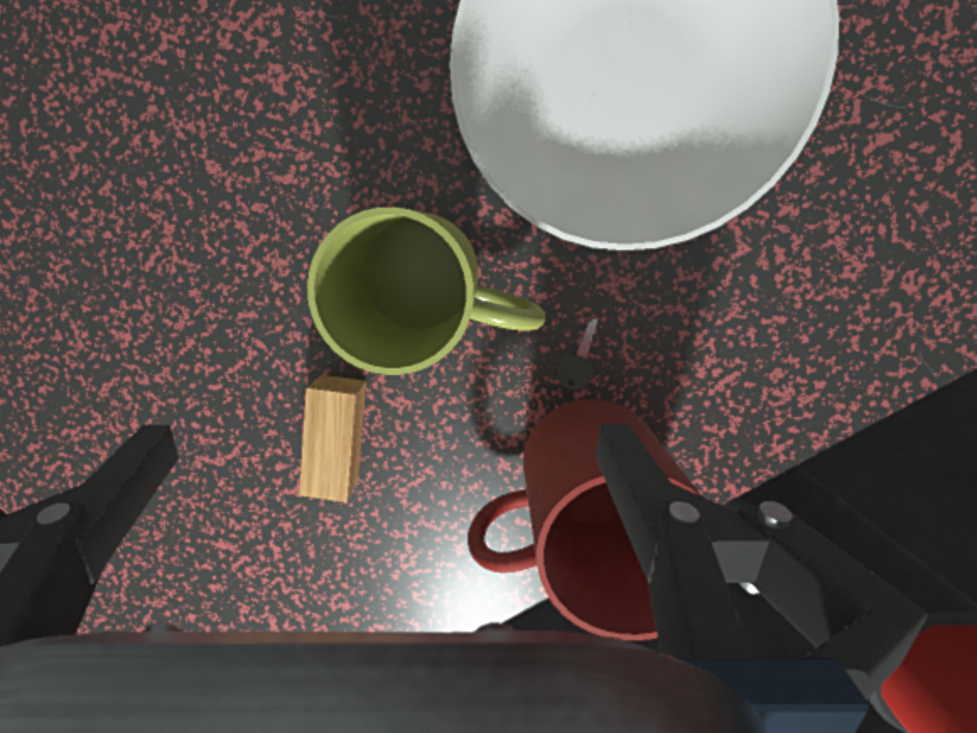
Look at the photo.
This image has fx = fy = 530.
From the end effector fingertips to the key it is 22.6 cm.
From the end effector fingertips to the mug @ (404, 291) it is 21.1 cm.
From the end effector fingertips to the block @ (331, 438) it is 21.2 cm.
